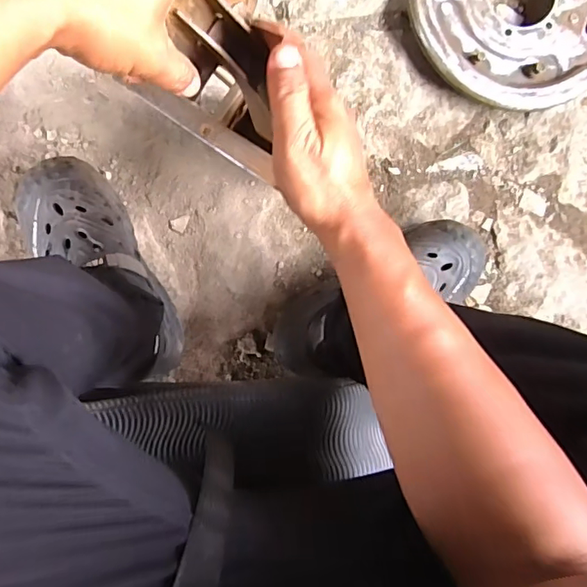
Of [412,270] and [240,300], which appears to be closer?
[412,270]

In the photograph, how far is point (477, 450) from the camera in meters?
0.282

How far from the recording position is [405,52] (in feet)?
2.131

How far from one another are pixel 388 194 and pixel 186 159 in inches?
10.59

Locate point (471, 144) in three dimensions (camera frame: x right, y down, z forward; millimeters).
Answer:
(237, -206, 689)

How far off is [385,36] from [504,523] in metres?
0.580

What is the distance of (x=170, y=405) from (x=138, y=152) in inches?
12.23

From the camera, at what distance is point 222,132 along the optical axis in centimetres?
49.6

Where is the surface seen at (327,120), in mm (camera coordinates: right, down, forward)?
(19, -105, 295)

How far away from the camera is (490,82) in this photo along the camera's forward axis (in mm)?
631

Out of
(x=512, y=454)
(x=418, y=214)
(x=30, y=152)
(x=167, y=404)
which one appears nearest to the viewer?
(x=512, y=454)

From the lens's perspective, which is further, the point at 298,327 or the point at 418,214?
the point at 418,214

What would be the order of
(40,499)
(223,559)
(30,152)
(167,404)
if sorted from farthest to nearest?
1. (30,152)
2. (167,404)
3. (223,559)
4. (40,499)

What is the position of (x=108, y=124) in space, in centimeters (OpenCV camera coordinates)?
(-23.2, -21.2, 59.1)

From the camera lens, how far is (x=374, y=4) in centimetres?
62.6

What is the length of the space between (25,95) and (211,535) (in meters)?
0.545

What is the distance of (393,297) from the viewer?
30.1 cm

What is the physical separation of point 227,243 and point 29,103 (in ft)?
0.985

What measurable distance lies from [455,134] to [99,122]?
18.39 inches

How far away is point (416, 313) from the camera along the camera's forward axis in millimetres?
304

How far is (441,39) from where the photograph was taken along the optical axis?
0.623 m

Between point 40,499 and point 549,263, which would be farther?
point 549,263

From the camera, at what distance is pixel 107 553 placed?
10.64 inches
